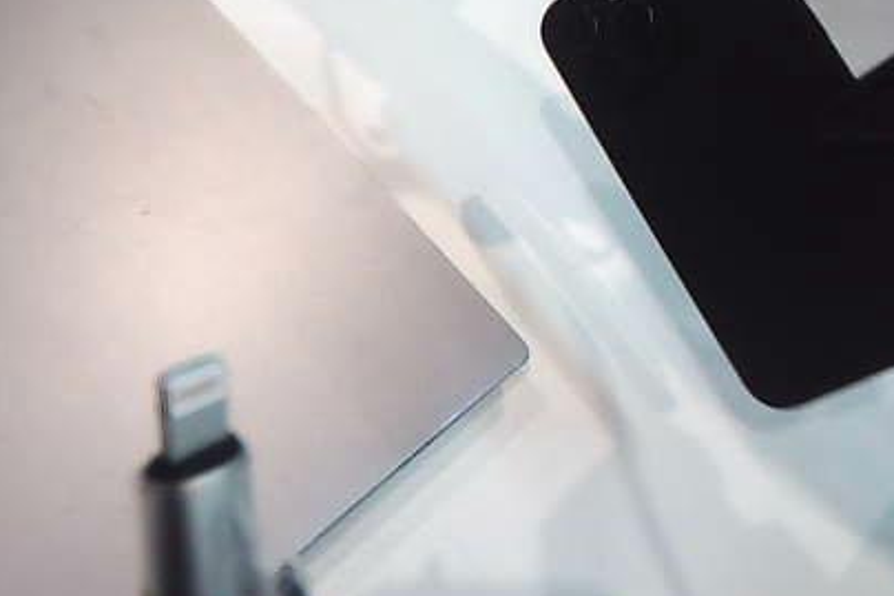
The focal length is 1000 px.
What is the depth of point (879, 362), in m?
0.310
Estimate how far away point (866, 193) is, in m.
0.301
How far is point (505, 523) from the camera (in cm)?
31.9
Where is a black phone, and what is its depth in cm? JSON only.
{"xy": [828, 271], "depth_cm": 31.4}
